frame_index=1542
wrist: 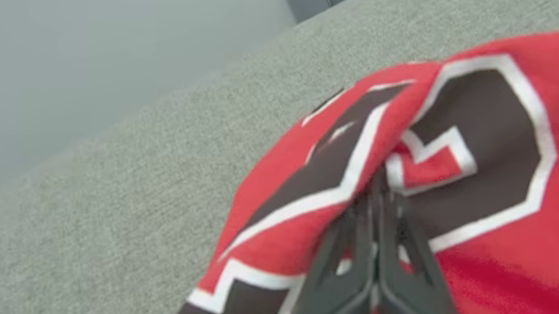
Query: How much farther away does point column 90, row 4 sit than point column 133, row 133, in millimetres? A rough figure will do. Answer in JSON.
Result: {"value_mm": 245}
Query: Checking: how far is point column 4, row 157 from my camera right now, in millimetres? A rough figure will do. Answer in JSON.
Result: {"value_mm": 579}
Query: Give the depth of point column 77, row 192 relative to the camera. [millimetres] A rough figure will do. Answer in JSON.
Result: {"value_mm": 243}
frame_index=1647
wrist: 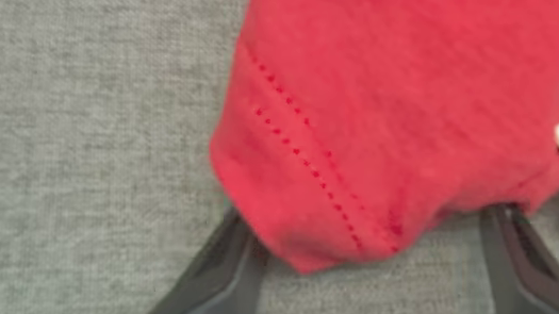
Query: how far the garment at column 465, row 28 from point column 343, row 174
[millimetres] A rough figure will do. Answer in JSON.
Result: {"value_mm": 33}
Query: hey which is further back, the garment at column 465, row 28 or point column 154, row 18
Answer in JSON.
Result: {"value": "point column 154, row 18"}
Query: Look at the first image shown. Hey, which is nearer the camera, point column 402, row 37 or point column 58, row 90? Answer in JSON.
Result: {"value": "point column 402, row 37"}
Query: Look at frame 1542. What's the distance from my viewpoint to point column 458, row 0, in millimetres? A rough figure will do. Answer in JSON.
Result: {"value_mm": 238}
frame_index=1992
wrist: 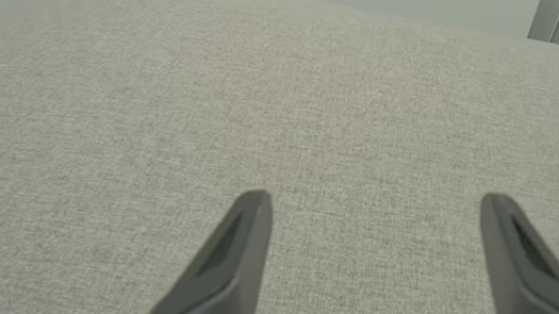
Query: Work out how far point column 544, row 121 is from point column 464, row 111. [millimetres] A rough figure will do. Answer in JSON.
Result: {"value_mm": 52}
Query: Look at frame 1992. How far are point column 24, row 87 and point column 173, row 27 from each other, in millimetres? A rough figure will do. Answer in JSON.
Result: {"value_mm": 117}
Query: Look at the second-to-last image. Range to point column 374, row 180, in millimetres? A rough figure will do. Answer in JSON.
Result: {"value_mm": 86}
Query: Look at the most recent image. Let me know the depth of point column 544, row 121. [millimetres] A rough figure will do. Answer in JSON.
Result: {"value_mm": 308}
